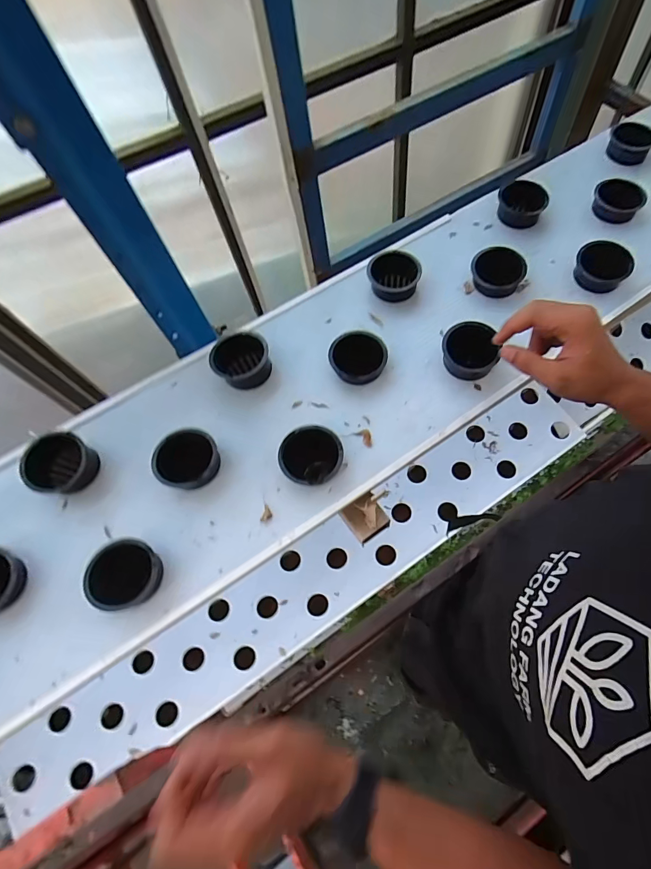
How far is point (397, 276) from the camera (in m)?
0.567
